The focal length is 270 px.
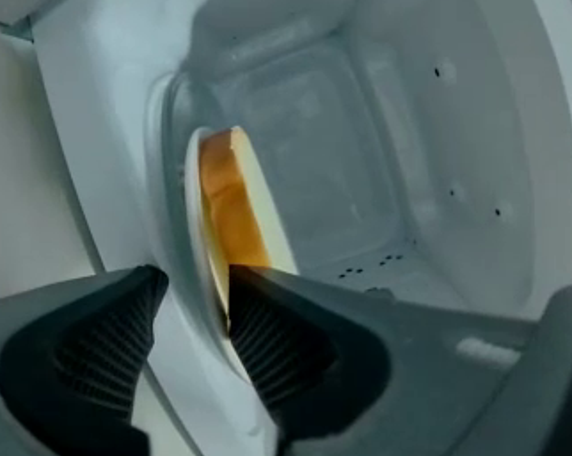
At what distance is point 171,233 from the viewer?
117mm

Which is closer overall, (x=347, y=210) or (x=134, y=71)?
(x=134, y=71)

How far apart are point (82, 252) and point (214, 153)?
81mm

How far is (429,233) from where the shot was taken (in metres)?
0.330

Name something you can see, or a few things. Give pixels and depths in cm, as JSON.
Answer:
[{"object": "bread", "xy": [237, 212], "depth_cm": 12.4}]

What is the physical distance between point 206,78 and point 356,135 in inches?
7.89

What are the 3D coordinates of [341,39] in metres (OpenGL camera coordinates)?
(0.081, 0.215, -0.278)

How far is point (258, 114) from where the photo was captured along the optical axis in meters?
0.325

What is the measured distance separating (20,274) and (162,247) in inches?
2.30

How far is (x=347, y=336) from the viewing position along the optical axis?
0.216ft

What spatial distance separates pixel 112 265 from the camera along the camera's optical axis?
0.330 ft

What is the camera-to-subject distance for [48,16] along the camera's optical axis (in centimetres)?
5.8

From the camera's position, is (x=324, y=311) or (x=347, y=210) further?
(x=347, y=210)

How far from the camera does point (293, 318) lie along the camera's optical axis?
78mm

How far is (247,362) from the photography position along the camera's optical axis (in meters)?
0.115

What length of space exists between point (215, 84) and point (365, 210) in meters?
0.255

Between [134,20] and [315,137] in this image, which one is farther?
[315,137]

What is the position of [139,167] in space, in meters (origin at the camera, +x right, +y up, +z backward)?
(-0.061, 0.023, -0.100)
